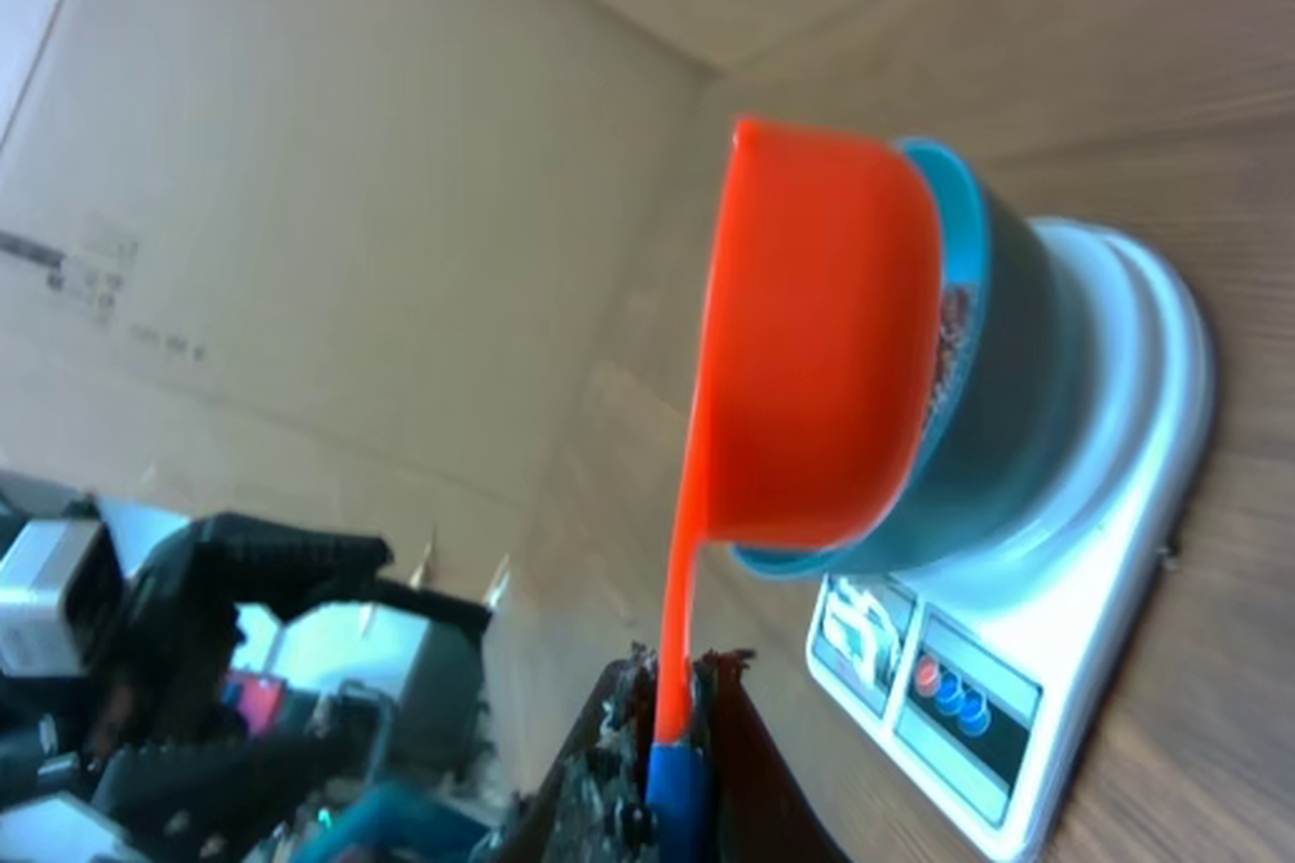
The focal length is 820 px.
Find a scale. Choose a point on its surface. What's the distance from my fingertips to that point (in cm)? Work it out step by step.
Where the fingertips would meet: pixel (692, 707), depth ~ 9.5 cm
Scale: pixel (982, 603), depth ~ 29.8 cm
Ahead = object depth - fingertip depth = 29.8 - 9.5 = 20.3 cm
Right of the fingertips ~ 10.6 cm
Down from the fingertips ~ 3.7 cm
Straight-line distance = sqrt(ahead**2 + right**2 + down**2) = sqrt(20.3**2 + 10.6**2 + 3.7**2) = 23.2 cm
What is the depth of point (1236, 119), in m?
0.300
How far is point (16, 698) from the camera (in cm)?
29.7
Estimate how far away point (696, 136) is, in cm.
99.2
